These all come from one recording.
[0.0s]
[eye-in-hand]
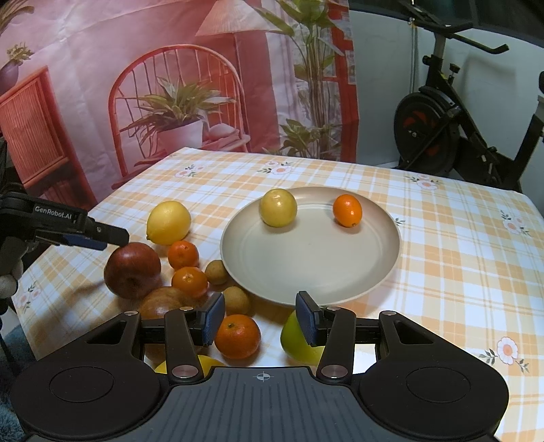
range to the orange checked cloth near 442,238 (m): 0.26
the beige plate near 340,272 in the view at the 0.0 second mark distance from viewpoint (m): 0.25
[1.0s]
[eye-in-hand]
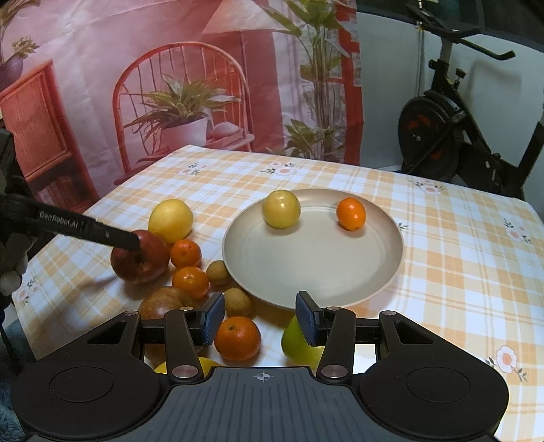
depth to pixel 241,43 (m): 0.59
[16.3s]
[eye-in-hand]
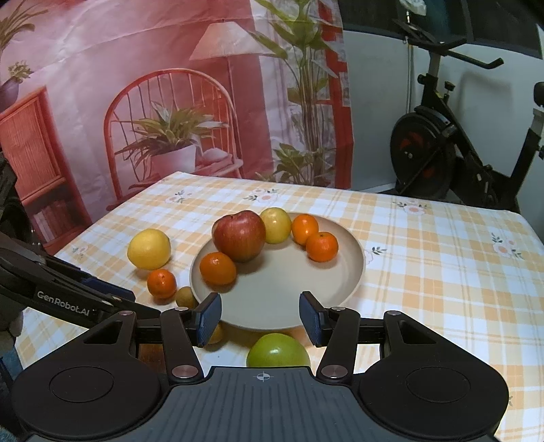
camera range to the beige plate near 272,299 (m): 0.26
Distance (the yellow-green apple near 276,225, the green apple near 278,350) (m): 0.18
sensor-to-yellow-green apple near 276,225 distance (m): 0.32
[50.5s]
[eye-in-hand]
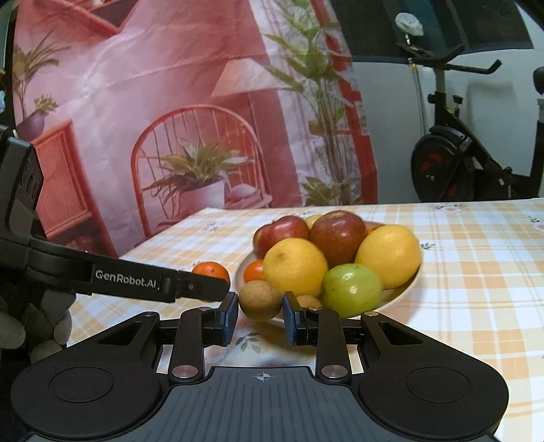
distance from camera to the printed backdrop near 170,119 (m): 0.65
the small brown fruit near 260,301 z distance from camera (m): 0.13
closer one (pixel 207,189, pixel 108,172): pixel 108,172
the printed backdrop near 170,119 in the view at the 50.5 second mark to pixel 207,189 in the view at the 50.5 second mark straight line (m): 0.25
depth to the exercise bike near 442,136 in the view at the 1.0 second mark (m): 0.91
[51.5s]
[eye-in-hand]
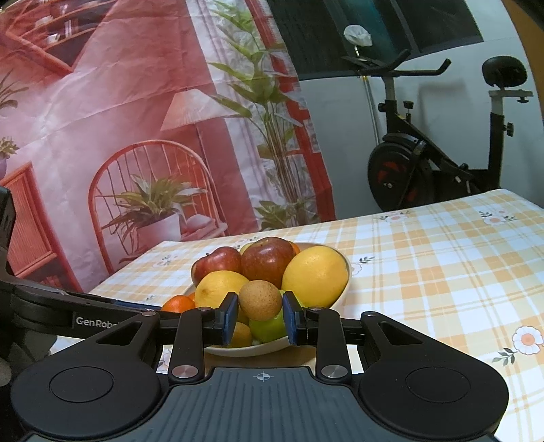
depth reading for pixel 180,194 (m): 0.77
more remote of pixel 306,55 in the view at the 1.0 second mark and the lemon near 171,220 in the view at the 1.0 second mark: pixel 306,55 in the view at the 1.0 second mark
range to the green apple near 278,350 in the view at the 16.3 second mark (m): 0.17
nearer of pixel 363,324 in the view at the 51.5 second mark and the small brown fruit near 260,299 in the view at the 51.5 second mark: pixel 363,324 in the view at the 51.5 second mark
